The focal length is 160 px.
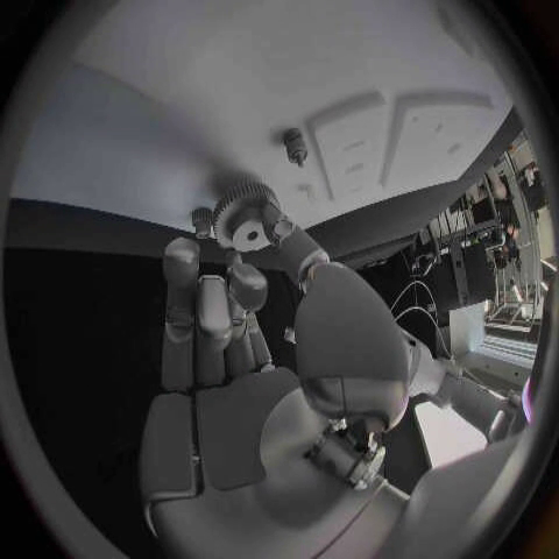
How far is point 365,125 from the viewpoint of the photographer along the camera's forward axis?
75mm

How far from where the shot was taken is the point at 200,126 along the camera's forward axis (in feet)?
0.22

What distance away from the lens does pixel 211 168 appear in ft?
0.33

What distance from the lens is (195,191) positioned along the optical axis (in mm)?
116

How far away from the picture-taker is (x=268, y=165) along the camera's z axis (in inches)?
4.44

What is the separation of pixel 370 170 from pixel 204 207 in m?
0.17

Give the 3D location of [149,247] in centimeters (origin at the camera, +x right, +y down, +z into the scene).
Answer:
(-18.6, -3.7, 18.7)

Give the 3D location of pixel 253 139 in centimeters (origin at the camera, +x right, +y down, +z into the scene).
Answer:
(-1.4, -7.3, 8.7)

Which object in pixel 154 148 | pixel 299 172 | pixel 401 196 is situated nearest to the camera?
pixel 154 148

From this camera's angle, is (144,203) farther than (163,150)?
Yes

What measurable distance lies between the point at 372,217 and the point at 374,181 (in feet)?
0.48

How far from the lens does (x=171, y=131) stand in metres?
0.06

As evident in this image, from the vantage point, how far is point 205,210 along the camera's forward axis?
0.14 metres

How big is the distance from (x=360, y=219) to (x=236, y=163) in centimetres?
25.9

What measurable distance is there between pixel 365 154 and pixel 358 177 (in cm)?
3.2

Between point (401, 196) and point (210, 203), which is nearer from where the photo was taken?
point (210, 203)

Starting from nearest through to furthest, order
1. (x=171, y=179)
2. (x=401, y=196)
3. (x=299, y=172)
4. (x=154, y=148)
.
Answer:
(x=154, y=148) → (x=171, y=179) → (x=299, y=172) → (x=401, y=196)

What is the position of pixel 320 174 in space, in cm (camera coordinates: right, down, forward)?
(4.3, -7.9, 13.2)

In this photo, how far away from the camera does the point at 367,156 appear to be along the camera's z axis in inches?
4.09

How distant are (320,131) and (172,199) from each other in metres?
0.12

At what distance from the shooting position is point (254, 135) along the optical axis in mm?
84

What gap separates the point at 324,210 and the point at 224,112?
0.17m
